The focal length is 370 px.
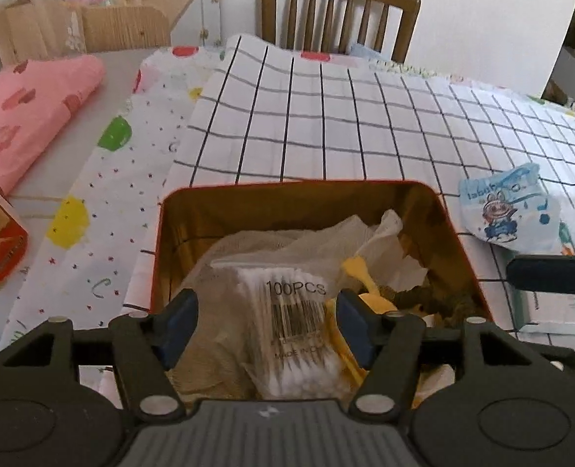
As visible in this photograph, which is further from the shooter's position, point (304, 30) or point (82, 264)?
point (304, 30)

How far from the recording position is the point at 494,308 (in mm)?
250

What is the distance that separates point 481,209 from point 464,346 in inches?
10.31

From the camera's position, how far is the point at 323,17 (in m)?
0.952

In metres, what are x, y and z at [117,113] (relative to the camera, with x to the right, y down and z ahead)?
(-0.186, -0.129, 0.357)

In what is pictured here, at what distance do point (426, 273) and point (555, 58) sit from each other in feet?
4.599

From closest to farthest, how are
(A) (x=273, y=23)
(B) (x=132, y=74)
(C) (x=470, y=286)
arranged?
(C) (x=470, y=286), (B) (x=132, y=74), (A) (x=273, y=23)

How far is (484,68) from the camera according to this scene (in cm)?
109.4

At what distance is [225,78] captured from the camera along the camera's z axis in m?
0.379

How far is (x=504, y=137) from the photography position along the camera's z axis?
0.396m

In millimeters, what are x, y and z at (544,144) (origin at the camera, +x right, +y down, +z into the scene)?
(352, -113, 402)

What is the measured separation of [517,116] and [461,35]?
795 millimetres

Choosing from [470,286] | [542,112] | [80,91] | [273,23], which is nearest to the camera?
[470,286]

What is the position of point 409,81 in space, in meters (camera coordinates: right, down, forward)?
(0.169, -0.204, 0.453)

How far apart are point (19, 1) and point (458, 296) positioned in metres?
0.697

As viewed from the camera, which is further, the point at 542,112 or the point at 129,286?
the point at 542,112

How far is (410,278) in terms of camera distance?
0.246m

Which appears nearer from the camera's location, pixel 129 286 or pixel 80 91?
pixel 129 286

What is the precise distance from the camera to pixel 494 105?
1.458 ft

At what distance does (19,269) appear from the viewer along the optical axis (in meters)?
0.236

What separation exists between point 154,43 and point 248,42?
0.549ft

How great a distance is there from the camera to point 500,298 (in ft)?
0.841

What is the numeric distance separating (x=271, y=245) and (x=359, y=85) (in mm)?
285
